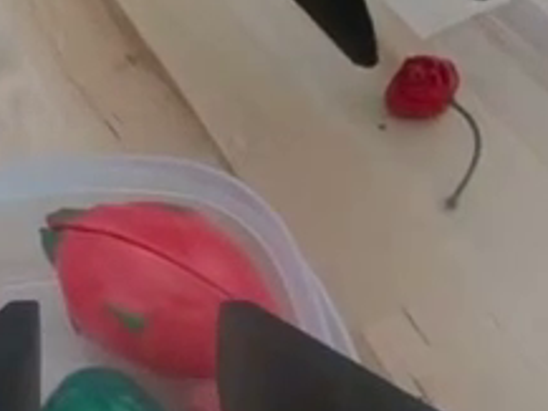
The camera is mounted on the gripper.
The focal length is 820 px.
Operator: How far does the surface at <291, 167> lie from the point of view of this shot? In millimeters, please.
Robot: 303 mm.
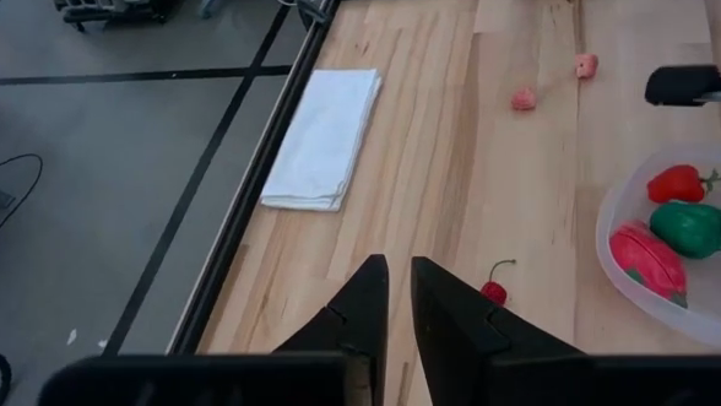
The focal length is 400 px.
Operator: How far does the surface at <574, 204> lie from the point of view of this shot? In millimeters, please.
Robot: 421 mm.
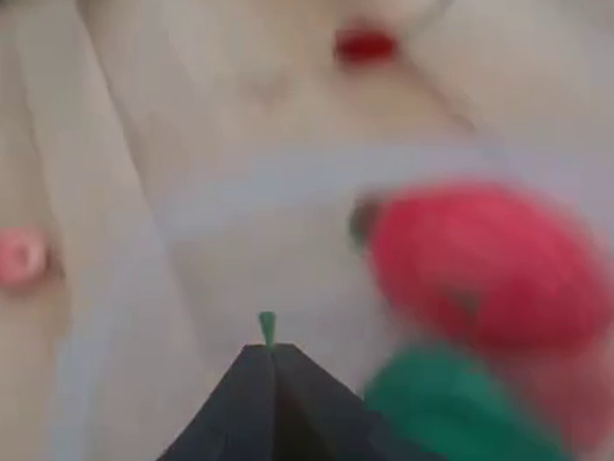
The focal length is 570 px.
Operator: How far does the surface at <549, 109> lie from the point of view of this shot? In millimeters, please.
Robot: 245 mm.
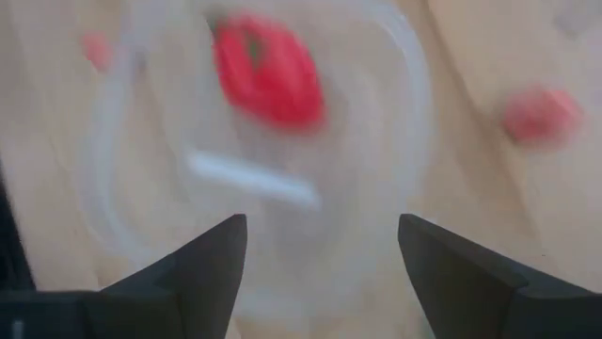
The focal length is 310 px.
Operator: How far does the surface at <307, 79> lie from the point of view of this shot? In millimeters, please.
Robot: 163 mm.
